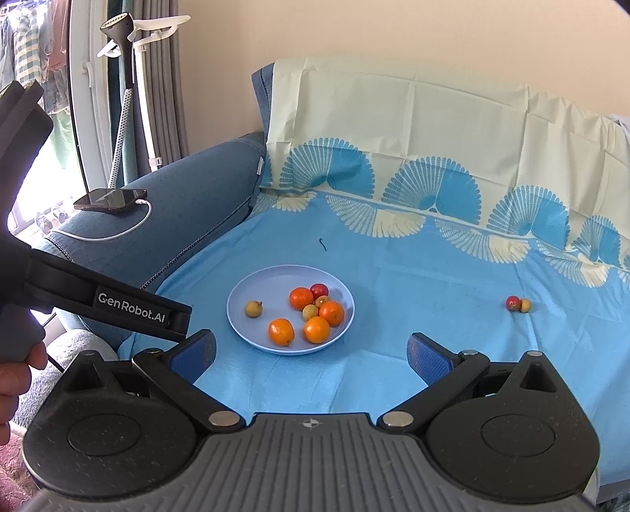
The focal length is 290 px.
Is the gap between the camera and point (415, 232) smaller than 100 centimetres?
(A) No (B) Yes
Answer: (B) Yes
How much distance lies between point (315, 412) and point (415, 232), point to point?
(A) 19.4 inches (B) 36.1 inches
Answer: (A) 19.4 inches
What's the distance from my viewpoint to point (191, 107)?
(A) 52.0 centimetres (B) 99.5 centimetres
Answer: (B) 99.5 centimetres
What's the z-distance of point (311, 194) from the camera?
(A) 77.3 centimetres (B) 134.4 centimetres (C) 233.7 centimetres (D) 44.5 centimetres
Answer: (A) 77.3 centimetres
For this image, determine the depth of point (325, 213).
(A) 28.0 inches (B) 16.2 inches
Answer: (A) 28.0 inches
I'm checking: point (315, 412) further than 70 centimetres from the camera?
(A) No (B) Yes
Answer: (A) No
